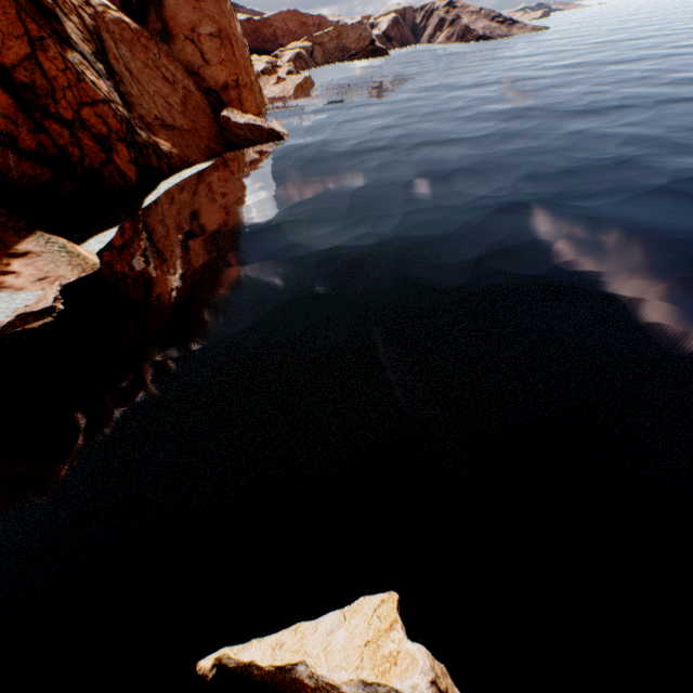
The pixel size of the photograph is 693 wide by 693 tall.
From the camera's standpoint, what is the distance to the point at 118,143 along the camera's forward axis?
21844 millimetres

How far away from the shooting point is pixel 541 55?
57.7m

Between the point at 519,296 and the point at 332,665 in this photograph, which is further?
the point at 519,296

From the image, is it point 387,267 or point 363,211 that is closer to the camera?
point 387,267

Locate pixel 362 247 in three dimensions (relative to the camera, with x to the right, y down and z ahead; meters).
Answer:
(0.67, -4.25, 14.86)

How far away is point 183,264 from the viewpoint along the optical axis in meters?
15.6

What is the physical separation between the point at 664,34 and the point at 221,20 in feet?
258

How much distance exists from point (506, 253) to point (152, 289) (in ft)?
46.6

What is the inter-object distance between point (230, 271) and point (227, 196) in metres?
9.77

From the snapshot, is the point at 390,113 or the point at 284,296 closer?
the point at 284,296

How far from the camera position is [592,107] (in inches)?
1125

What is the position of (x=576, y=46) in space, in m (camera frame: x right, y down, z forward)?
(41.79, -54.58, 62.94)

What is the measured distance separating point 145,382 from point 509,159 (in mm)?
23184

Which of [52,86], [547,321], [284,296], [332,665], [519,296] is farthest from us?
[52,86]

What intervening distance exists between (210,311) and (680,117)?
33.9 meters

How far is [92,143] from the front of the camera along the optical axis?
20.9m

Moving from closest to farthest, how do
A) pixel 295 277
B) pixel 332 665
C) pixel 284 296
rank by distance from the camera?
1. pixel 332 665
2. pixel 284 296
3. pixel 295 277

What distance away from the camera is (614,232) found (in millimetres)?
13703

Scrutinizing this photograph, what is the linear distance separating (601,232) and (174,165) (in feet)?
91.1

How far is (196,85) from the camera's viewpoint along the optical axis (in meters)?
32.5

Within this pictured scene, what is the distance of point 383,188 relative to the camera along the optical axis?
19891mm

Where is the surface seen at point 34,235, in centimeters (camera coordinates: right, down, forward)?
(-1438, -511, 1595)

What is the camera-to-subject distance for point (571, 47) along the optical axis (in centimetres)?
6266
